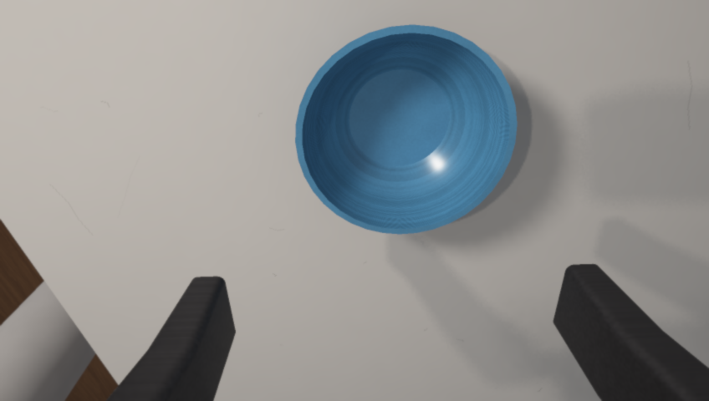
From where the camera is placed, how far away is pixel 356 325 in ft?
0.946

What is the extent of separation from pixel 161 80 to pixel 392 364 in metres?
0.236

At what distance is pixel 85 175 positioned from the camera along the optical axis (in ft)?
0.768

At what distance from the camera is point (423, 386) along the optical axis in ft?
1.045

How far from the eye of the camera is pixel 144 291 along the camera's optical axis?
0.274m

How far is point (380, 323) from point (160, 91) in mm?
193

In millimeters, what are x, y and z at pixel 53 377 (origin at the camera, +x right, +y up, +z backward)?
(-276, -162, -391)

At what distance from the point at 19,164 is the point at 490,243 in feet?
0.876

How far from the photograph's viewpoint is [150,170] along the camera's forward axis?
23.3cm

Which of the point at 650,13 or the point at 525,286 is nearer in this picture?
the point at 650,13

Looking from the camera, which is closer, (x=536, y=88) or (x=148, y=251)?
(x=536, y=88)

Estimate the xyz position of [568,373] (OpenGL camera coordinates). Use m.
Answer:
(0.155, -0.125, -0.311)

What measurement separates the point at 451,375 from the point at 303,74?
0.775 ft

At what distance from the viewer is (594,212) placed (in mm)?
245

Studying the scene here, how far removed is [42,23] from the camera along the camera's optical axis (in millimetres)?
196

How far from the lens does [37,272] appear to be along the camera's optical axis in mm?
1196

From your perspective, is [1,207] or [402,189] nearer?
[402,189]
